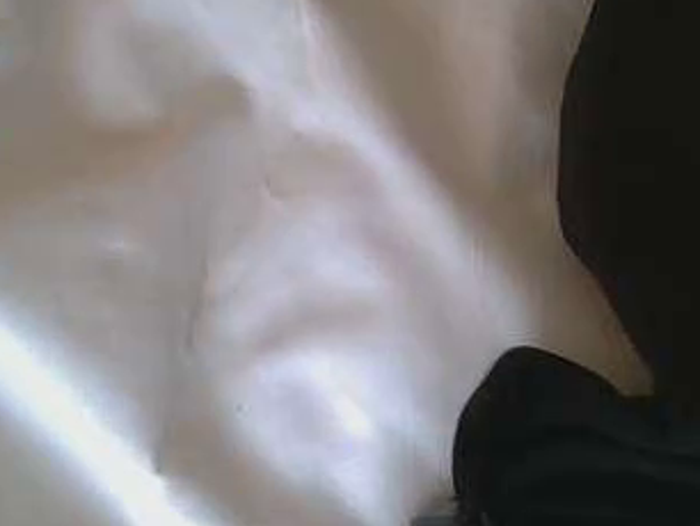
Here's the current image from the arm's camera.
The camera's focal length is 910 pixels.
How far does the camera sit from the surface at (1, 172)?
24.6cm
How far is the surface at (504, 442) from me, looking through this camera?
22.0cm
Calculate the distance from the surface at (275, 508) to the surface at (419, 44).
12.6cm
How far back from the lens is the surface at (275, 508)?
22.4cm
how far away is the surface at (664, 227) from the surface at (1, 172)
17.3cm
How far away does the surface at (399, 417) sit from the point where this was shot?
22.3cm
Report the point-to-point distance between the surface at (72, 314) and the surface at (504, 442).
11.4cm
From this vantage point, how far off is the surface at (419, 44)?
24.2cm
